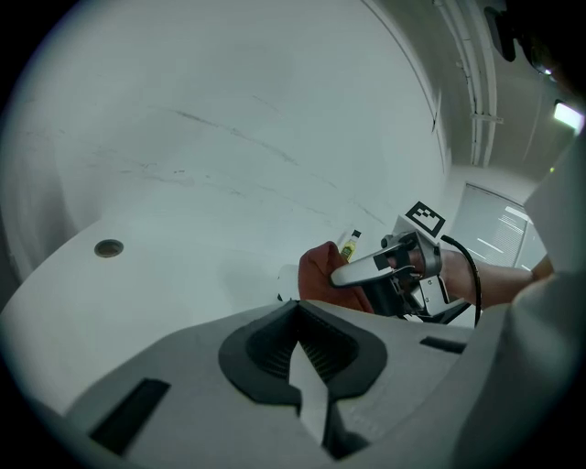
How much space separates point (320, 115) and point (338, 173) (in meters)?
0.204

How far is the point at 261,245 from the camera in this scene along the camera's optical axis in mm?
446

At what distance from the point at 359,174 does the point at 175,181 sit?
0.620 meters

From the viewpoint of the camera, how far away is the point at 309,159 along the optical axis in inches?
15.59

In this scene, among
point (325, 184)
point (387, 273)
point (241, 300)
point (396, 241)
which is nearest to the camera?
point (387, 273)

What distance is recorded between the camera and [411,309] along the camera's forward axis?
0.502ft

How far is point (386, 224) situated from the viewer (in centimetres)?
79.1

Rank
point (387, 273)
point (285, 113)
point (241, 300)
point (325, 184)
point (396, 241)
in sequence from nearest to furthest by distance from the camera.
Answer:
point (387, 273)
point (396, 241)
point (241, 300)
point (285, 113)
point (325, 184)

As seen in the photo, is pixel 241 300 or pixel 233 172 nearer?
pixel 241 300

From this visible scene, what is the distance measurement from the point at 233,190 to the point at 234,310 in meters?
0.284

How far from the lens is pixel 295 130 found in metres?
0.339

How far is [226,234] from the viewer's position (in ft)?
1.239

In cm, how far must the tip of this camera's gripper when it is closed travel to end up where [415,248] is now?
16.6

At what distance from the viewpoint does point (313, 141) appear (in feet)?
1.233

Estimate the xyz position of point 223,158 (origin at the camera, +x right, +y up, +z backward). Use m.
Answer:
(-0.174, 0.189, -0.294)

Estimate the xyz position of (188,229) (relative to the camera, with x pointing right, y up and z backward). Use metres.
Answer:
(-0.286, 0.014, -0.320)

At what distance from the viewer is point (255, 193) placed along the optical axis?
36.9 cm

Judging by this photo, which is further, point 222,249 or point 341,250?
point 341,250

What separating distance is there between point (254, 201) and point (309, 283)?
0.286 meters

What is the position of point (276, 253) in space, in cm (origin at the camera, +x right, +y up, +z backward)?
(-6.3, -6.7, -48.8)

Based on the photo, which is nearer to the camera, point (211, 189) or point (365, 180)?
point (211, 189)

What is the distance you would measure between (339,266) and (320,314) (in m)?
0.112

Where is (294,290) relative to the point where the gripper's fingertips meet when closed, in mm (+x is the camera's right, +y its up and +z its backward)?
(-8, -52, -138)

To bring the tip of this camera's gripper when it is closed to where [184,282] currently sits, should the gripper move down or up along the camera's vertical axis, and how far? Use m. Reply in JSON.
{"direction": "down", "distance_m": 0.040}

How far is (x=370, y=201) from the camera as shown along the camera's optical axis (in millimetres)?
614

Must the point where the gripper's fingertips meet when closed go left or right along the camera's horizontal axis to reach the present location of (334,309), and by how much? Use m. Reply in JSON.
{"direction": "right", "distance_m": 0.021}

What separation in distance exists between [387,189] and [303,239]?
556mm
